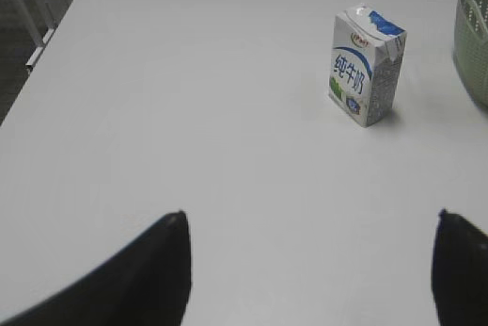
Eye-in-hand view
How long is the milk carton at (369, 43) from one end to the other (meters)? 0.118m.
